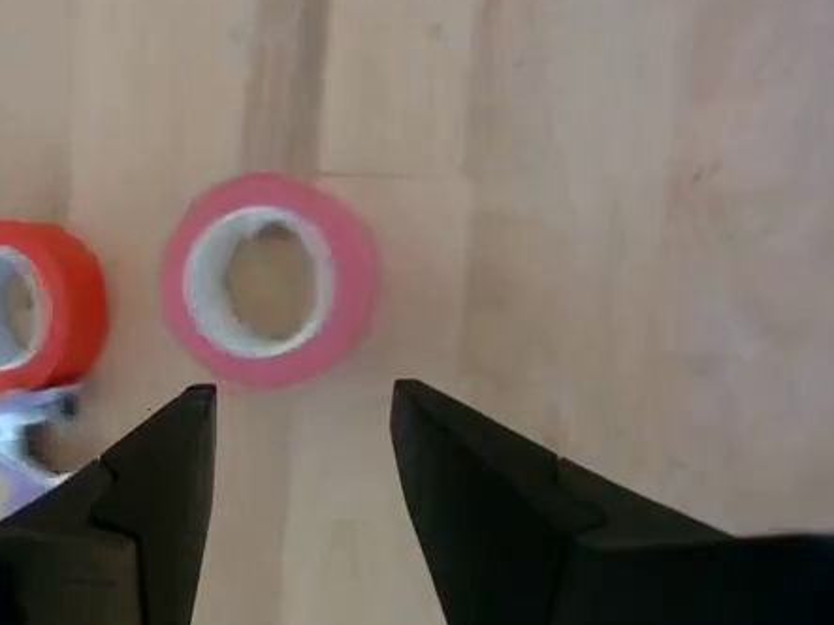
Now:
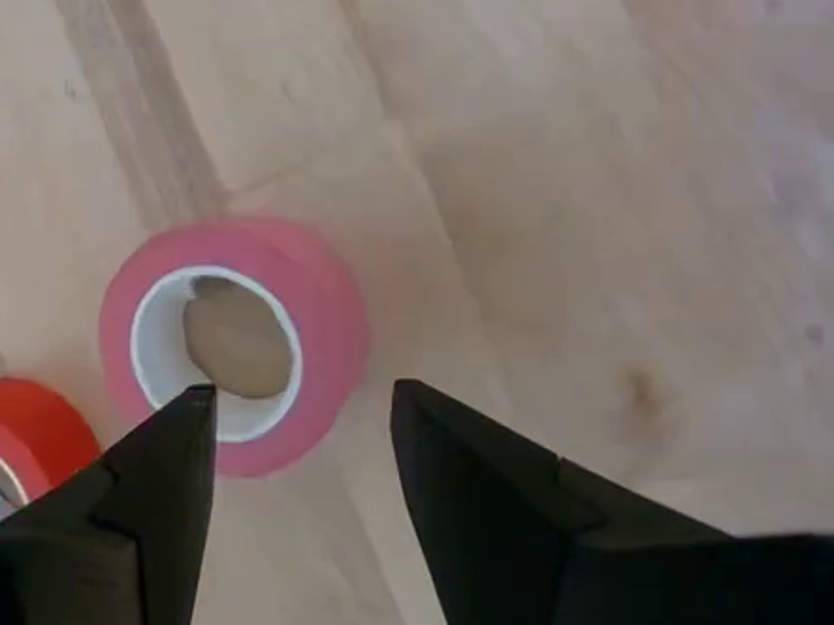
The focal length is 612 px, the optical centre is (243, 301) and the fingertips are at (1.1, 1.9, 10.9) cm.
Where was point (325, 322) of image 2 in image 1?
[348, 300]
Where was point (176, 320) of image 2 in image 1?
[230, 249]
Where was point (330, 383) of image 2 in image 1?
[332, 344]
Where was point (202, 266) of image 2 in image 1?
[278, 213]
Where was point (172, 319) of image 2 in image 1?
[229, 246]
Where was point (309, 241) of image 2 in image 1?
[363, 236]
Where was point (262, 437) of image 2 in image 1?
[260, 360]
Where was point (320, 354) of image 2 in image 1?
[333, 323]
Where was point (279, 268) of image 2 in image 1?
[337, 242]
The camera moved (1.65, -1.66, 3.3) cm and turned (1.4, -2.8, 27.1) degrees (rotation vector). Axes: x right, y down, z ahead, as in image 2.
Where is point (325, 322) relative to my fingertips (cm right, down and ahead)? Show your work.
In image 1: (348, 300)
Lens distortion: small
Corrected for the turn = (348, 300) rotated by (-1.4, 2.8, -27.1) degrees = (369, 259)
Parallax in y = 259 − 322 = -63 px
Pixels from centre = 259 − 301 = -42 px
Depth = (focal length × move down − pixels from centre × move ahead) / parallax = (612 × (-1.66) − (-42) × 3.3) / (-63) = (-1015.92 − (-138.6)) / (-63) = -877.32 / (-63) = 13.9 cm
Right of the camera = (x − centre x) × depth / focal length = (325 − 243) × 13.9 / 612 = 1.9 cm
Down from the camera = (y − centre y) × depth / focal length = (322 − 301) × 13.9 / 612 = 0.5 cm
Offset = (right, down, depth) − fingertips = (1.9, 0.5, 13.9) − (1.1, 1.9, 10.9) = (0.8, -1.4, 3.0) cm
Is that point where the fingertips would close? no
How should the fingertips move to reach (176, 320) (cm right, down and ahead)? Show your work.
In image 1: (230, 249)
Lens distortion: small
Corrected for the turn = (230, 249) rotated by (-1.4, 2.8, -27.1) degrees = (240, 268)
Parallax in x = 240 − 176 = 64 px
Pixels from centre = 240 − 243 = -3 px
Depth = (focal length × move right − pixels from centre × move ahead) / parallax = (612 × 1.65 − (-3) × 3.3) / 64 = (1009.8 − (-9.9)) / 64 = 1019.7 / 64 = 15.9 cm
Right of the camera = (x − centre x) × depth / focal length = (176 − 243) × 15.9 / 612 = -1.7 cm
Down from the camera = (y − centre y) × depth / focal length = (320 − 301) × 15.9 / 612 = 0.5 cm
Offset = (right, down, depth) − fingertips = (-1.7, 0.5, 15.9) − (1.1, 1.9, 10.9) = (-2.8, -1.4, 5.0) cm
Is that point where the fingertips would close? no
